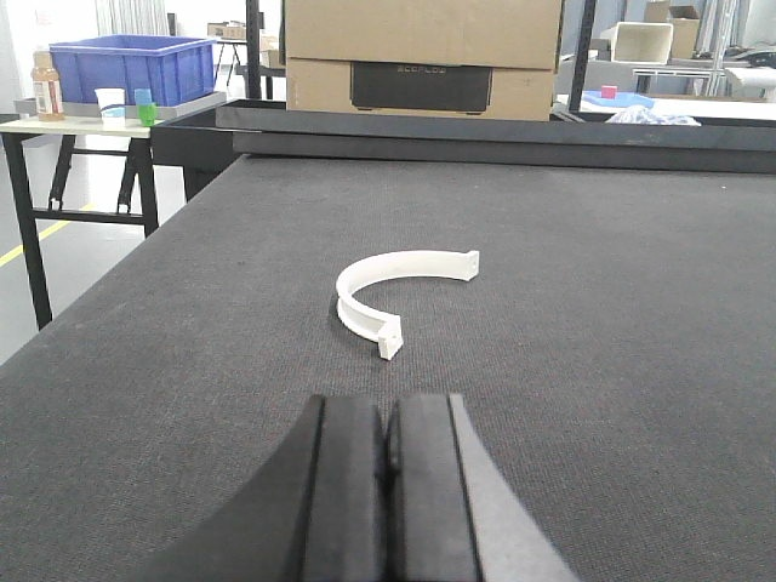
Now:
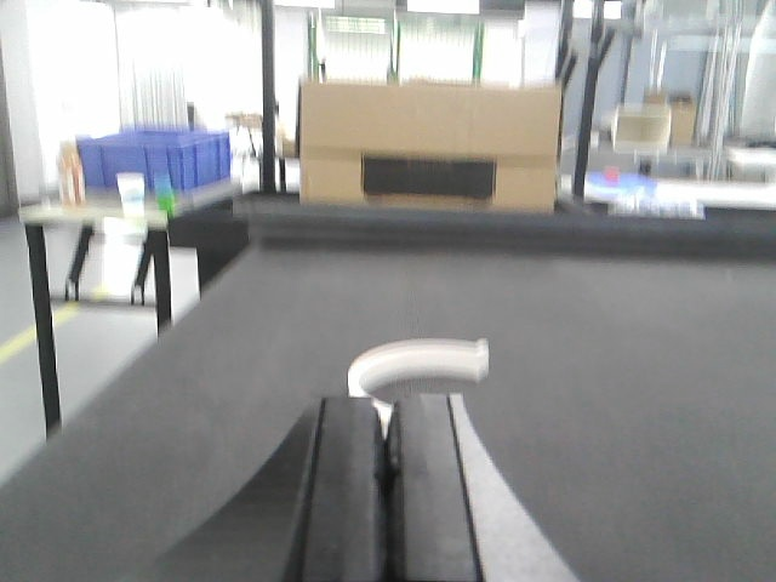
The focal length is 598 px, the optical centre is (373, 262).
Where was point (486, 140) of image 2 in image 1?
[482, 45]
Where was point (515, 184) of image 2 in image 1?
[511, 95]
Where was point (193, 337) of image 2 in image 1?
[178, 245]
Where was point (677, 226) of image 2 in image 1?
[674, 134]
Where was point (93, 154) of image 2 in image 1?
[70, 65]
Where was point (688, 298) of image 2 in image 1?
[681, 210]
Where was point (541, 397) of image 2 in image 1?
[530, 301]
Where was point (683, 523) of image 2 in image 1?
[667, 417]
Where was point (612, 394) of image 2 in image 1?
[602, 299]
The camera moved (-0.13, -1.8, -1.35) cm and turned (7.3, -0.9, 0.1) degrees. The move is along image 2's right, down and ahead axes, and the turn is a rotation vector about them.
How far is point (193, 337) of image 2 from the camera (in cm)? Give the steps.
In image 1: (178, 245)
Lens distortion: small
Without the rotation = (178, 245) rotated by (-7.3, 0.9, -0.1) degrees = (188, 322)
Disparity in y = 322 - 337 = -15 px
Pixels from centre = 322 - 262 = 60 px
Depth = (focal length * move down - pixels from centre * move ahead) / disparity = (598 * (-1.8) - 60 * (-1.35)) / (-15) = (-1076.4 - (-81)) / (-15) = -995.4 / (-15) = 66.4 cm
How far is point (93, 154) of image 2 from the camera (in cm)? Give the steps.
In image 1: (70, 65)
Lens distortion: small
Without the rotation = (70, 65) rotated by (-7.3, 0.9, -0.1) degrees = (91, 148)
Disparity in y = 148 - 154 = -6 px, too small to triangulate
Depth ≈ 171.2 cm
